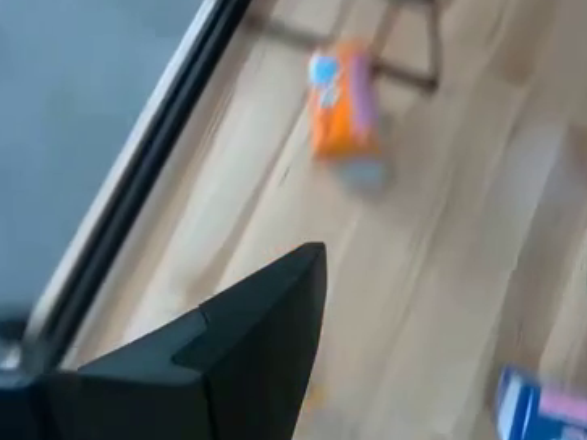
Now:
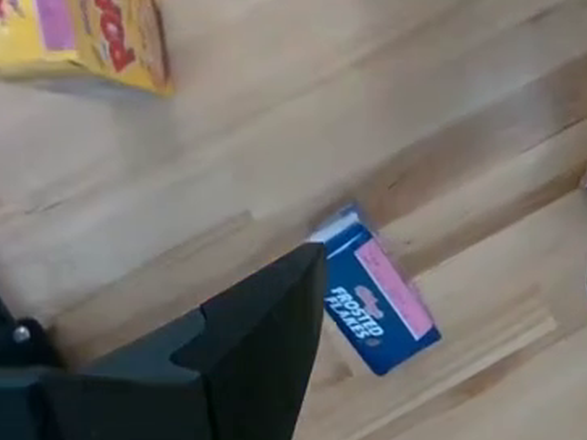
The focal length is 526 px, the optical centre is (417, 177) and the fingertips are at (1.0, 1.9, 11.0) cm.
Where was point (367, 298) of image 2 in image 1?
[575, 433]
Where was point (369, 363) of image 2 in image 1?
out of view
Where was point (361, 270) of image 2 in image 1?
[554, 421]
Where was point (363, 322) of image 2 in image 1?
out of view
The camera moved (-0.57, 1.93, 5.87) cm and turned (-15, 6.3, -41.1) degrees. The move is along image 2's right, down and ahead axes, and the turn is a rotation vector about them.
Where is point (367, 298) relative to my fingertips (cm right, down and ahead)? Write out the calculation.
In image 1: (575, 433)
Lens distortion: small
Corrected for the turn = (575, 433) rotated by (15, -6.3, 41.1) degrees = (366, 303)
Disparity in y = 303 − 298 = 5 px, too small to triangulate
Depth ≈ 25.6 cm
Right of the camera = (x − centre x) × depth ÷ focal length = (367 − 417) × 25.6 ÷ 526 = -2.4 cm
Down from the camera = (y − centre y) × depth ÷ focal length = (298 − 177) × 25.6 ÷ 526 = 5.9 cm
From the fingertips = (right, down, depth) − fingertips = (-2.4, 5.9, 25.6) − (1.0, 1.9, 11.0) = (-3.4, 4.0, 14.6) cm
Between the fingers? no
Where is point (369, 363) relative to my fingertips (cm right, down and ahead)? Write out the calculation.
In image 1: out of view, so can't triangulate
Depth ≈ 26.3 cm
Right of the camera = (x − centre x) × depth ÷ focal length = (369 − 417) × 26.3 ÷ 526 = -2.4 cm
Down from the camera = (y − centre y) × depth ÷ focal length = (363 − 177) × 26.3 ÷ 526 = 9.3 cm
From the fingertips = (right, down, depth) − fingertips = (-2.4, 9.3, 26.3) − (1.0, 1.9, 11.0) = (-3.4, 7.4, 15.3) cm
Between the fingers? no
